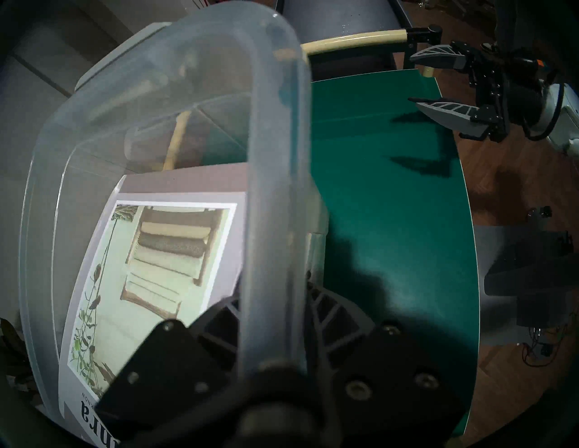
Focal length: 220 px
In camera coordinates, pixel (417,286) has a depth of 0.345m.
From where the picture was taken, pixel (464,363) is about 0.282m away.
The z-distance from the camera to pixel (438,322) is 0.318m.
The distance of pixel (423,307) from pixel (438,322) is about 0.035m.
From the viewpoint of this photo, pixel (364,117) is 0.462m away.
